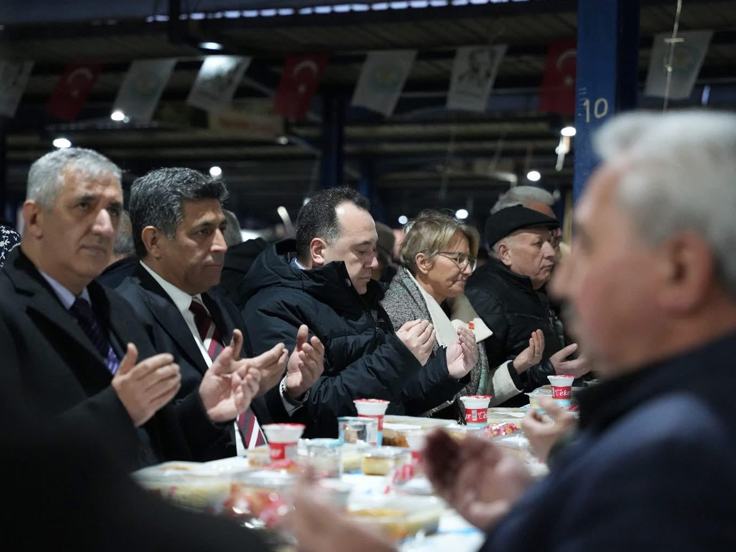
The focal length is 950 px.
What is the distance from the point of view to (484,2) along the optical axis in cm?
802

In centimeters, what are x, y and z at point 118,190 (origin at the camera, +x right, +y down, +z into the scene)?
(-80, -27, 304)

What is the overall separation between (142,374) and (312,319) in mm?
1723

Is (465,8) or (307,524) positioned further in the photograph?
(465,8)

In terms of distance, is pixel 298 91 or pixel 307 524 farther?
pixel 298 91

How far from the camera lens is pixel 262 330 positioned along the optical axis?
4055mm

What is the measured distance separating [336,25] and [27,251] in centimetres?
628

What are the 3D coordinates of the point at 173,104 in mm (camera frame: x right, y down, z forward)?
(-2517, -2217, 12261)

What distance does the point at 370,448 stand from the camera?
263 cm

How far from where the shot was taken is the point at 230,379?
301 centimetres

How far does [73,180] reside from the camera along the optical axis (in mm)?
2910

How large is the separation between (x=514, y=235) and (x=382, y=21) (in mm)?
3229

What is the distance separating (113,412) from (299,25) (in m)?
6.87

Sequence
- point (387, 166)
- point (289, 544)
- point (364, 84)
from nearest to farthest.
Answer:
point (289, 544) < point (364, 84) < point (387, 166)

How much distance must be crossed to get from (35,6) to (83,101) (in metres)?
2.03

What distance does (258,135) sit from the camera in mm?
12479

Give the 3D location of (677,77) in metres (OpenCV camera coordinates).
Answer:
(2.93, -1.87, 8.96)

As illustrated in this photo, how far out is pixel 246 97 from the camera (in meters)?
13.1

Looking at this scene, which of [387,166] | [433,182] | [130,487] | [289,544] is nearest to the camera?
[130,487]

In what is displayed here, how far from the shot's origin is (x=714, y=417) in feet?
3.68

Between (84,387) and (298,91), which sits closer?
(84,387)

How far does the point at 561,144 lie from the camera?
13621 millimetres

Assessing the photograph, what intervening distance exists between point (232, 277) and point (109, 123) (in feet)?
35.2
